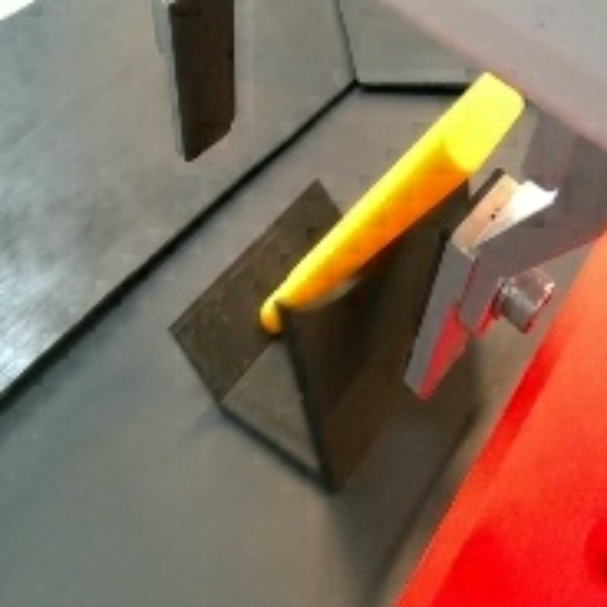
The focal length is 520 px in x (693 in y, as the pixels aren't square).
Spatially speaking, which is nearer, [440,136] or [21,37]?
[440,136]

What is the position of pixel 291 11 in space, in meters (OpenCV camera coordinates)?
(-0.012, -0.212, 0.511)

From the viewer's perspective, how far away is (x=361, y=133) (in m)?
0.44

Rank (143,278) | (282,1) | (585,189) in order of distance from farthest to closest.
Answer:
(282,1), (143,278), (585,189)

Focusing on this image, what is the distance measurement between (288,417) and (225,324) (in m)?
0.06

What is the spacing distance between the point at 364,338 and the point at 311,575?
0.240ft

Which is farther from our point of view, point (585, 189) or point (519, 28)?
point (585, 189)

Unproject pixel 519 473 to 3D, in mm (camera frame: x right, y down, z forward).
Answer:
(58, 35, 141)

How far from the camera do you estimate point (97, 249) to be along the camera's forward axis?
0.37 m

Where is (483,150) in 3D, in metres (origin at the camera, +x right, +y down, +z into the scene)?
(0.055, -0.035, 0.163)

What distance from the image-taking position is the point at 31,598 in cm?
22.3

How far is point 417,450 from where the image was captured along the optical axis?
220 millimetres

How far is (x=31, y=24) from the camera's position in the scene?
0.41 meters

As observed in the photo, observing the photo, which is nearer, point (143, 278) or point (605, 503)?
point (605, 503)

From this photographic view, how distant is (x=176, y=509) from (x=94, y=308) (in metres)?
0.17

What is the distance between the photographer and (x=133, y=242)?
0.39 m

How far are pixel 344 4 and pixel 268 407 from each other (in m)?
0.38

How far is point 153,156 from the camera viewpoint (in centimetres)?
41.3

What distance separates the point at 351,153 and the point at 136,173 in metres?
0.17

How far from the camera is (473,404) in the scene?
228 mm

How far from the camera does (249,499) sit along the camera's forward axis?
227mm

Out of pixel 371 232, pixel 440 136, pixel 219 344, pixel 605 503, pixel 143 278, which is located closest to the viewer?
pixel 605 503

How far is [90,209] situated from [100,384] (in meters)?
0.12
